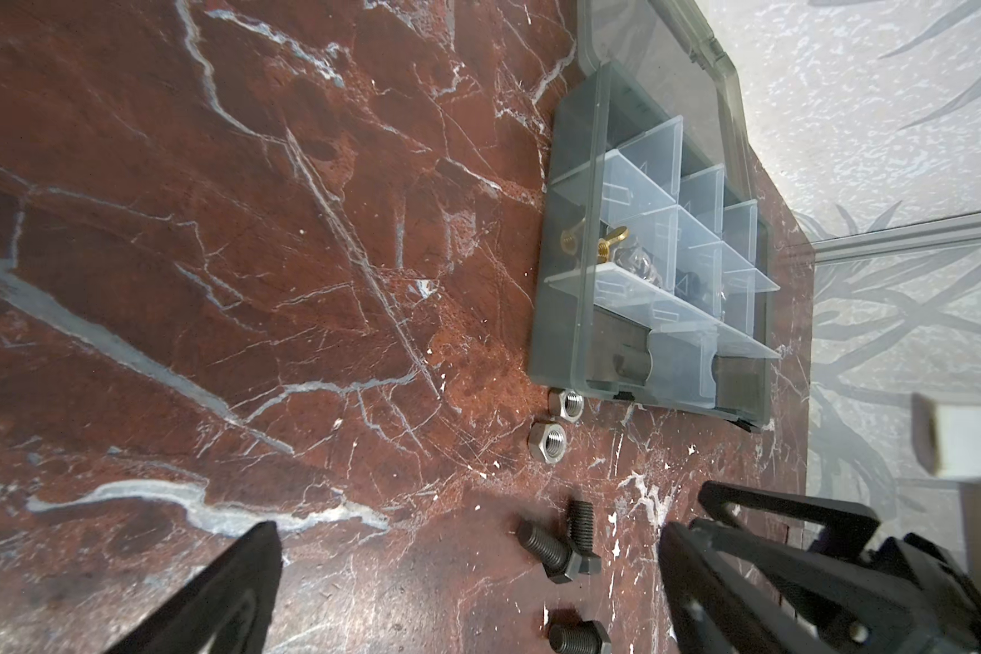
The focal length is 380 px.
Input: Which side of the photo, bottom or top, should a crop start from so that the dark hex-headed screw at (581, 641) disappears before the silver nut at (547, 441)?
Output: Bottom
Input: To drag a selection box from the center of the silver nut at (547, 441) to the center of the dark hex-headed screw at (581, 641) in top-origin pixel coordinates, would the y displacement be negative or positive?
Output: Positive
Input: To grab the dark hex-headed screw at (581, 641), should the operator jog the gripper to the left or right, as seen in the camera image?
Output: Right
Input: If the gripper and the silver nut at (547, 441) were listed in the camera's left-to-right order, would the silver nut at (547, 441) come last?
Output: Yes
